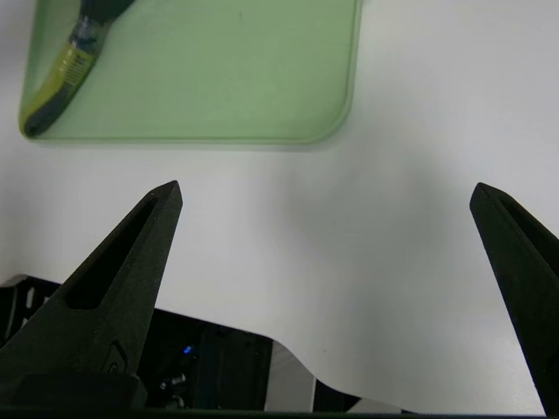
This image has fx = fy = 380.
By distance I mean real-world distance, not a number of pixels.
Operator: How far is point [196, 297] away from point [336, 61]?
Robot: 217 millimeters
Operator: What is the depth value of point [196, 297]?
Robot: 315 millimeters
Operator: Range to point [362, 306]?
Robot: 256 millimeters
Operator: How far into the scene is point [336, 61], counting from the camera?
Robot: 279 millimeters
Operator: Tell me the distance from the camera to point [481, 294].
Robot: 225 millimeters
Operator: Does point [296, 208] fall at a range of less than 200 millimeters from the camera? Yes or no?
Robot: no
